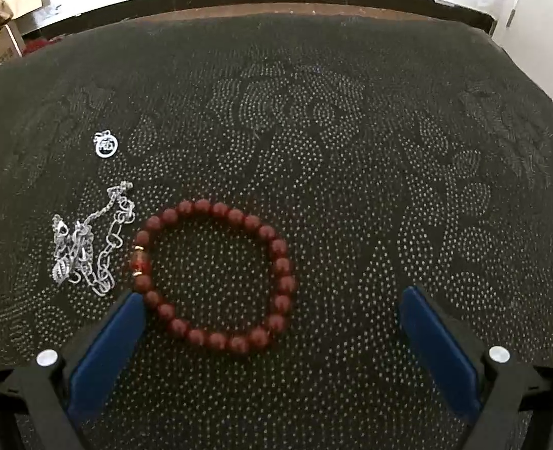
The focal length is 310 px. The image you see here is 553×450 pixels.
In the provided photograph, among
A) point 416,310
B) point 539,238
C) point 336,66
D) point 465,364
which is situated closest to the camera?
point 465,364

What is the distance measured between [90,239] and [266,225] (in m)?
0.082

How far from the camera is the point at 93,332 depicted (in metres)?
0.079

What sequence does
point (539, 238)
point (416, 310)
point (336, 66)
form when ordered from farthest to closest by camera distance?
point (336, 66) → point (539, 238) → point (416, 310)

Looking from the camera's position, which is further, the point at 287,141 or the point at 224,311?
the point at 287,141

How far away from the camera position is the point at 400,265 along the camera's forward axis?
0.122 meters

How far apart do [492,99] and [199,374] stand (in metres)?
0.251

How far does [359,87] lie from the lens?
0.174m

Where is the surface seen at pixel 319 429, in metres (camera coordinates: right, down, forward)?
(0.015, 0.073, 0.093)

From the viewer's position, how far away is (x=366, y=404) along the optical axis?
0.318 feet

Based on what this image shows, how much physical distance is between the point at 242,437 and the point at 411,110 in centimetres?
18.6

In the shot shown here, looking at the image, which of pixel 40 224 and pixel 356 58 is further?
pixel 356 58

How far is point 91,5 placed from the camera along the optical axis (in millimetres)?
1009

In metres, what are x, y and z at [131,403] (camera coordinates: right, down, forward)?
(-0.055, 0.069, 0.096)

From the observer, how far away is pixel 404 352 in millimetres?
105

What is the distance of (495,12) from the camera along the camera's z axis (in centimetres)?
98.9

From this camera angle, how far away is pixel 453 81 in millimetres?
184

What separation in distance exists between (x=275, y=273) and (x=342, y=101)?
0.109 meters

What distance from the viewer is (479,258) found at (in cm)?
12.1

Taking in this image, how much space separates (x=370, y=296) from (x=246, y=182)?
74 millimetres

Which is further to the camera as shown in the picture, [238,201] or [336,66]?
[336,66]

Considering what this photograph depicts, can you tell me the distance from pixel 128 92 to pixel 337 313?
0.181 meters

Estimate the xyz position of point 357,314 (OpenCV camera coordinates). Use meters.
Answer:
(0.031, 0.035, 0.113)
